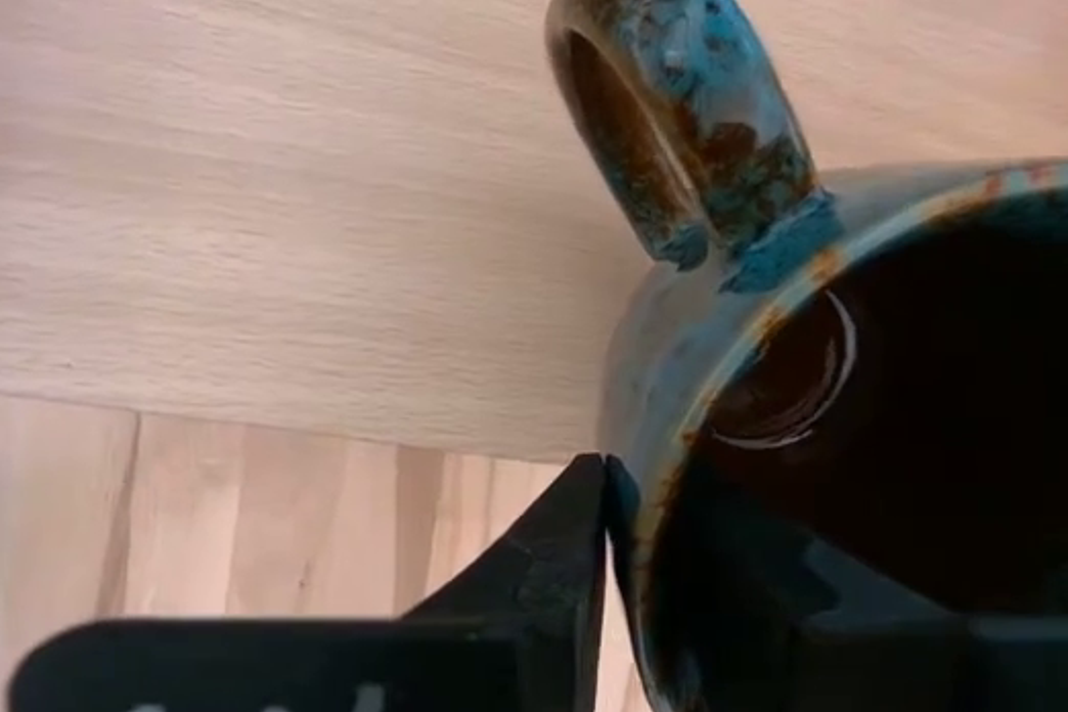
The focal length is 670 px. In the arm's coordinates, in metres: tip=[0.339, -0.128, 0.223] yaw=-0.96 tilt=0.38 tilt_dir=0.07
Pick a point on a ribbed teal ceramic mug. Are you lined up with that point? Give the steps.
Ribbed teal ceramic mug: pixel (923, 350)
Going straight down, the gripper lands at: (557, 415)
Gap right in the image ≈ 0.069 m
Gap up in the image ≈ 0.020 m
Image right, in the arm's axes = (cos(yaw), sin(yaw)) = (cos(-0.96), sin(-0.96)) = (0.574, -0.819)
Image up, in the arm's axes = (-sin(yaw), cos(yaw)) = (0.819, 0.574)
Move = gap right · image right + gap up · image up = 0.069 · (0.574, -0.819) + 0.020 · (0.819, 0.574) = (0.056, -0.045) m
Goal = tip + move = (0.339, -0.128) + (0.056, -0.045) = (0.395, -0.173) m
Distance to move = √(0.056² + (-0.045)²) = 0.072 m
Lined up (within 0.02 m)? 0.072 ≥ 0.02, so no
